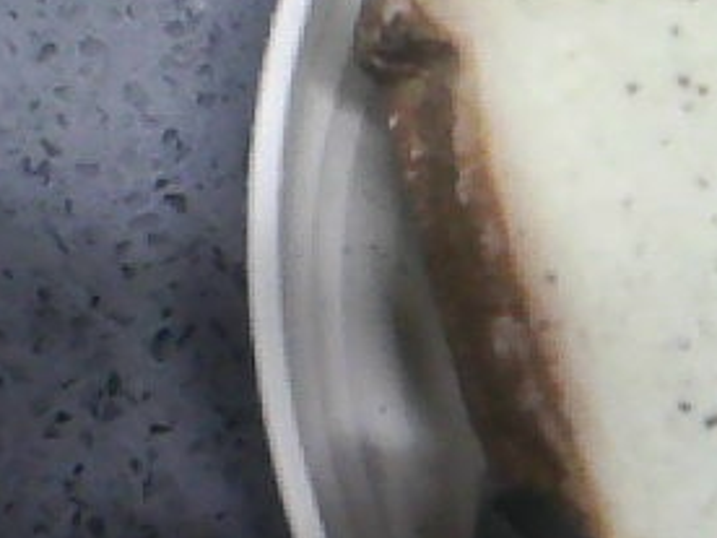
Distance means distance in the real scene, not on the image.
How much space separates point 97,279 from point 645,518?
66 millimetres

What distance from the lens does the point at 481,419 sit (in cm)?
13.7

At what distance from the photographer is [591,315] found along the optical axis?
128 mm

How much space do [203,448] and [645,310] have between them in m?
0.053

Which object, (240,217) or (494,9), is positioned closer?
(494,9)

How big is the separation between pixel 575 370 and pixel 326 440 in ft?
0.106

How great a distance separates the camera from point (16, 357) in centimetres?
14.3

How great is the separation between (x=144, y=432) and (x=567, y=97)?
2.38 inches

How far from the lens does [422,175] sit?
139 mm

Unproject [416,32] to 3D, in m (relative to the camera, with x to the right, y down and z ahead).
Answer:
(0.006, -0.024, 0.132)

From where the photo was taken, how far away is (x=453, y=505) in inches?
6.10

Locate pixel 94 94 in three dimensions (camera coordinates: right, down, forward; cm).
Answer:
(-3.2, -2.1, 15.4)

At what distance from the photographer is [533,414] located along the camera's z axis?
5.03 inches

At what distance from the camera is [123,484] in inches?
5.70

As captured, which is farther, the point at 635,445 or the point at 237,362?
the point at 237,362

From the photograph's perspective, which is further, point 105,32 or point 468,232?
point 105,32

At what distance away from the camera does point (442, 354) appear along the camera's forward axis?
0.158m

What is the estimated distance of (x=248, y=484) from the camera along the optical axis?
5.94 inches

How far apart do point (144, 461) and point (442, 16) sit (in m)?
0.060

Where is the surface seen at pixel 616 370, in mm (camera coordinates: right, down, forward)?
(25, 10, 128)

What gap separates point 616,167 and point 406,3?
0.027 m
